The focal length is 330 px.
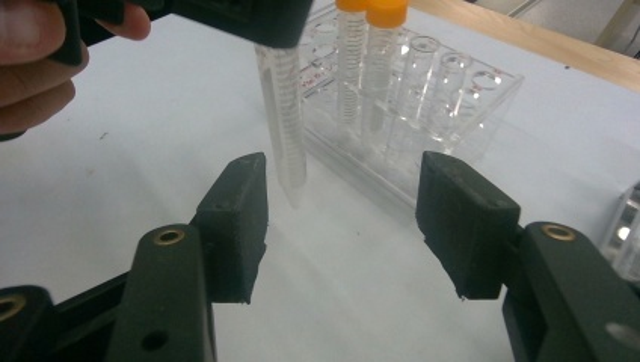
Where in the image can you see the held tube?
(283, 122)

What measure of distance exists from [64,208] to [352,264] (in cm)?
21.2

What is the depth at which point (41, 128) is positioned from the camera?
0.29m

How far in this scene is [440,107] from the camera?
0.19 metres

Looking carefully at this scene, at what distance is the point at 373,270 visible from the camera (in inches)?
8.12

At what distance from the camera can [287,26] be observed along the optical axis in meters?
0.11

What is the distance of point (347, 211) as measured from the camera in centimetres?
23.3

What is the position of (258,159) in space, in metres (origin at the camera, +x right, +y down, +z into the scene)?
(-0.019, -0.007, 0.101)

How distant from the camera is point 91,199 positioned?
24.3 centimetres

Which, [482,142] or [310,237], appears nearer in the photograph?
[310,237]

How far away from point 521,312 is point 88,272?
0.24 meters

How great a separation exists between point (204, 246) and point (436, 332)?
158 millimetres

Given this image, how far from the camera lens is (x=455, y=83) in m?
0.20

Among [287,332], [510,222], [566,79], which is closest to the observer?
[510,222]

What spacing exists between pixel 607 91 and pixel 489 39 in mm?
121

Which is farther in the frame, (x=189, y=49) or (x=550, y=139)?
(x=189, y=49)

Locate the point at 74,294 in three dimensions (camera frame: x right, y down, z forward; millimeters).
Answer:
(-149, 70, 198)

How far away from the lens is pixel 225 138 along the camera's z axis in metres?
0.28
